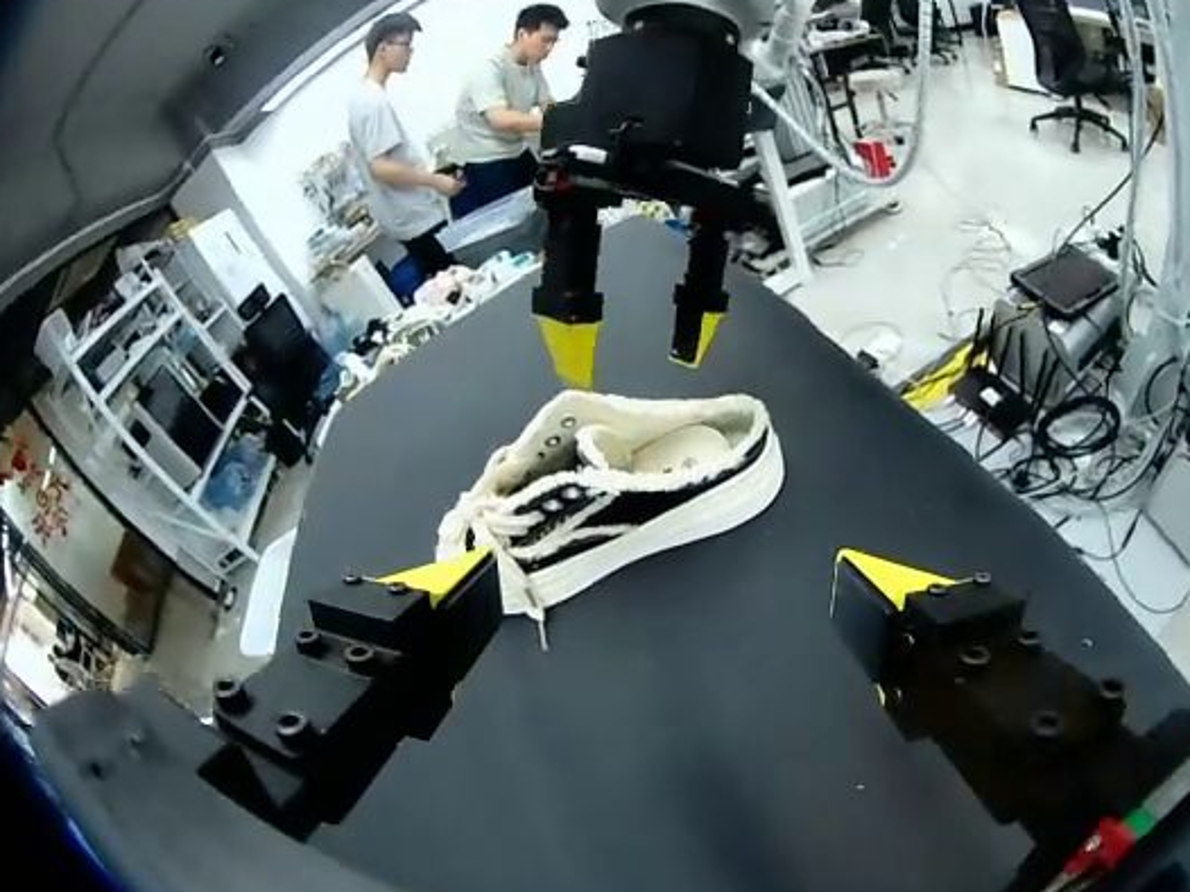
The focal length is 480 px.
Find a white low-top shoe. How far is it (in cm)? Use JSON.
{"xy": [621, 492], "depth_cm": 25.0}
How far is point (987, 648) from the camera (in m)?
0.061
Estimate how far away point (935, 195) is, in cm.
185.9
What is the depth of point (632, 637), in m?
0.266
